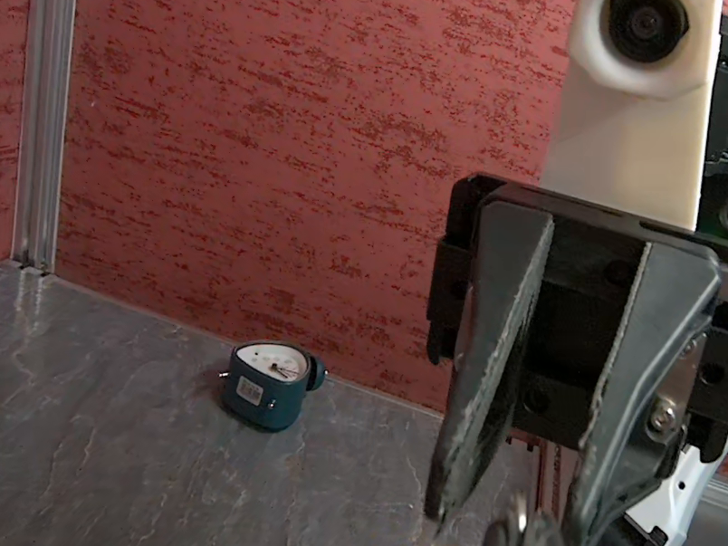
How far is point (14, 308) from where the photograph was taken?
835mm

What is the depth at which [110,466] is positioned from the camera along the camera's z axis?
65.6 cm

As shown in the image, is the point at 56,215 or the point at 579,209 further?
the point at 56,215

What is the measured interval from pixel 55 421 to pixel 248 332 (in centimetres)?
27.5

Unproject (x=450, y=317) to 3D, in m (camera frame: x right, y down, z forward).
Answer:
(0.031, 0.014, 0.212)

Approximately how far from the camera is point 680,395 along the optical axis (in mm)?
161

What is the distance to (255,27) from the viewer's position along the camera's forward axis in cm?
77.2

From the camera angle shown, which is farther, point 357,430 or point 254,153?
point 254,153

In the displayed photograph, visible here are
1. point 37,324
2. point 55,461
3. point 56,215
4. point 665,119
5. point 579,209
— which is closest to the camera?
point 665,119

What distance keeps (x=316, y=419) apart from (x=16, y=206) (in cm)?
49.2

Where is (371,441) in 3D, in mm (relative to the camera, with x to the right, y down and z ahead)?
(18, 174, 733)

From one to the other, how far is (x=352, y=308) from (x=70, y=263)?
0.403m

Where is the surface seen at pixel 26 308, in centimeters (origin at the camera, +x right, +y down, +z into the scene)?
(-37.0, 3.0, 83.8)

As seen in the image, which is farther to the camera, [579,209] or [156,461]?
[156,461]

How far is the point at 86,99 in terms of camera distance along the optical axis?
0.882m

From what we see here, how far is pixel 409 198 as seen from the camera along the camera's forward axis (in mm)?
783

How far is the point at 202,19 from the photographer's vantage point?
0.791 m

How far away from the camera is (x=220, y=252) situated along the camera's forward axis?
89.9 centimetres

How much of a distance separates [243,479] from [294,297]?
274mm

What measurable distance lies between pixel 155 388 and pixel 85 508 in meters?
0.156

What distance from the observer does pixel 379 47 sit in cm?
72.9

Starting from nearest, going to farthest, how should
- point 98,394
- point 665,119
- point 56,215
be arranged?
point 665,119, point 98,394, point 56,215

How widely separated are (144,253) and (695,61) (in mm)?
883
